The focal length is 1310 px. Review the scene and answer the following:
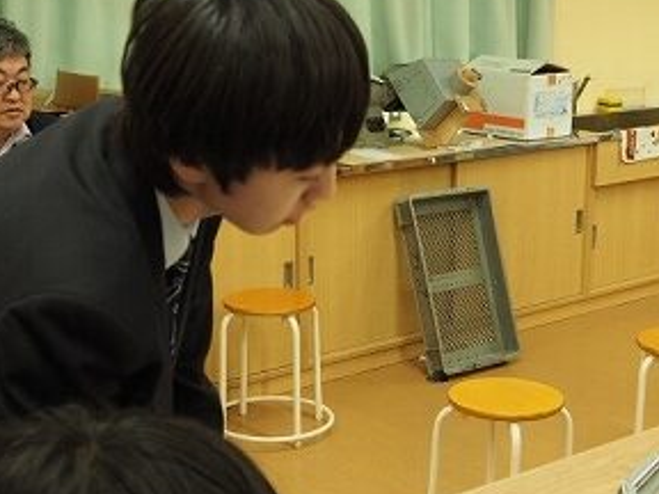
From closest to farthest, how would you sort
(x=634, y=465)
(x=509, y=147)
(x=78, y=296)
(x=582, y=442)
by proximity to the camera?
(x=78, y=296), (x=634, y=465), (x=582, y=442), (x=509, y=147)

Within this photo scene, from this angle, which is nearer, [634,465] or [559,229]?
[634,465]

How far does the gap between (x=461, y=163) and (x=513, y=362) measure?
77 centimetres

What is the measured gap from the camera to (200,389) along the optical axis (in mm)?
1553

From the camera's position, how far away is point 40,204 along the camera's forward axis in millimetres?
1176

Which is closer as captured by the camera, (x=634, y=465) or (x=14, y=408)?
(x=14, y=408)

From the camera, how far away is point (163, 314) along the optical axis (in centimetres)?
123

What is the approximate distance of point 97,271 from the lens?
1133 mm

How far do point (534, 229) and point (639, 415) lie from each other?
1.59 m

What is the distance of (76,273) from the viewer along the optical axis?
112 cm

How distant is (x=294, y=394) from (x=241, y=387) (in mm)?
181

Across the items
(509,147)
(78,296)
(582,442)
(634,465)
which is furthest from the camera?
(509,147)

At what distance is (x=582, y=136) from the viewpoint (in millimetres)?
5259

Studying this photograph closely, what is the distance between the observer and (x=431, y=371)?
465cm

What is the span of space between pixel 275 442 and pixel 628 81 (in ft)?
10.8

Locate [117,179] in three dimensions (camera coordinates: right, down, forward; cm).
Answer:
(-19, -6, 120)

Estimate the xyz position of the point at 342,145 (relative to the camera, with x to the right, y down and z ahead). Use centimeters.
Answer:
(1, -9, 119)

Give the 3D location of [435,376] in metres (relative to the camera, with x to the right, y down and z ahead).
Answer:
(0.38, 0.46, 4.65)

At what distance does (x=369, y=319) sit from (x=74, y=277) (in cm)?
361

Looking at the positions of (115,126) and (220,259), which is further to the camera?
(220,259)

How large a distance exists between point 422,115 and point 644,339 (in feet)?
5.68

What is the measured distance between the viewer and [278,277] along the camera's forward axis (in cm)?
443

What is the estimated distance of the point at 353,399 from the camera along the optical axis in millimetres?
4462
